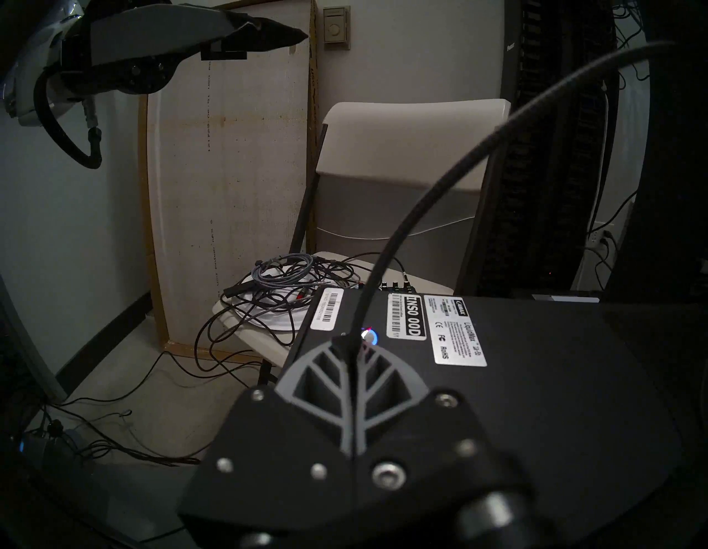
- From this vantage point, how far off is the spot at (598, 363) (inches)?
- Looks like 5.5 inches.
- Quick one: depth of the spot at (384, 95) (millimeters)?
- Roughly 838 millimeters.
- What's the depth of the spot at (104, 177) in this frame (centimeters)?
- That's 88.6 centimeters.
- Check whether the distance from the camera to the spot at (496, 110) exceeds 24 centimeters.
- Yes
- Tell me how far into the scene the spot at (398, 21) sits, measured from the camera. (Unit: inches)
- 28.7 inches from the camera.
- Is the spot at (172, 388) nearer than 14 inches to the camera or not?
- No
